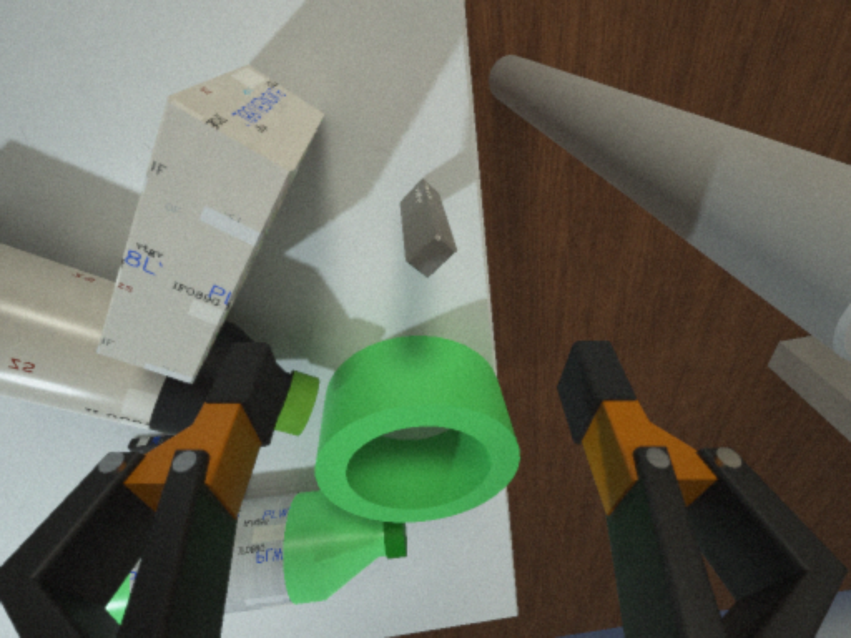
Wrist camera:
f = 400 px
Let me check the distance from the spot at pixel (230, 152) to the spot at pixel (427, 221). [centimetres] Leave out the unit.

6

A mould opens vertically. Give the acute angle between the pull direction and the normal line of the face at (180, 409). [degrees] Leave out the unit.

15

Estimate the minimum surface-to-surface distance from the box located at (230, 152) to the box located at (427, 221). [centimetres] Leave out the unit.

4

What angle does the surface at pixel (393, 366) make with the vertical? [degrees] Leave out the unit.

0

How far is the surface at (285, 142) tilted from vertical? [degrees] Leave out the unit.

0

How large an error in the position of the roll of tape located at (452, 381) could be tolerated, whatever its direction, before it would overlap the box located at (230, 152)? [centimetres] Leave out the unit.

7

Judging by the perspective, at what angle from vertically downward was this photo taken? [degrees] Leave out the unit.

38

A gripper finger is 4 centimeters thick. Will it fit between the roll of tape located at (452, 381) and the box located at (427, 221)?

yes

